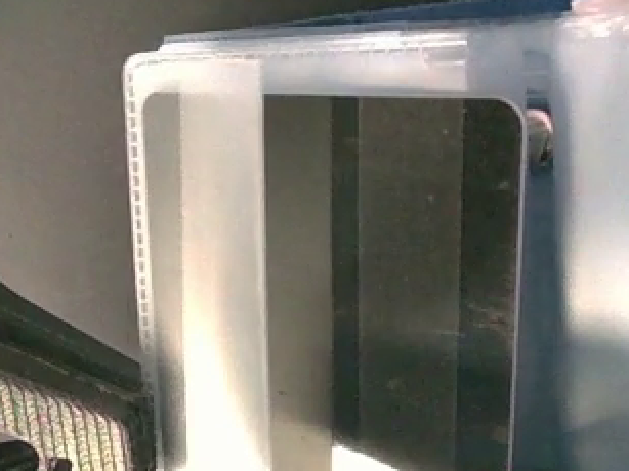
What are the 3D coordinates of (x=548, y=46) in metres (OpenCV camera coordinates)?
(0.023, -0.019, 0.082)

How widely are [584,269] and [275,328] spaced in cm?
4.0

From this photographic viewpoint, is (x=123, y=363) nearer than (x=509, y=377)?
No

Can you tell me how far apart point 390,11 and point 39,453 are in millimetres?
80

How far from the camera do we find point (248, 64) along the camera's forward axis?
0.330 ft

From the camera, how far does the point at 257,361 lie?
0.352 feet

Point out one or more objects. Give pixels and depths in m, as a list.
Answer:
- dark credit card [412,336]: 0.094 m

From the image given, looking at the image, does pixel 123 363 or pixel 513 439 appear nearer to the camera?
pixel 513 439

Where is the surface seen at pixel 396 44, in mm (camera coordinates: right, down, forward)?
(9, -21, 89)

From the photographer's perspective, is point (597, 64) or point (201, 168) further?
point (201, 168)

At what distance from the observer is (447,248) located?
9.0 centimetres

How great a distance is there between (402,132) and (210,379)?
4.7 cm

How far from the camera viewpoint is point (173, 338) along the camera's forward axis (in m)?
0.12

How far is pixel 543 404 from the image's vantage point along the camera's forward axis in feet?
0.30

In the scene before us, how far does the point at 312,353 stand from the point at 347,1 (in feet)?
0.16

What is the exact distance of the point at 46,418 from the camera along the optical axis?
0.11 meters

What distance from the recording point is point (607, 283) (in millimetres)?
83

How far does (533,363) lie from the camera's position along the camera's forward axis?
9.0cm
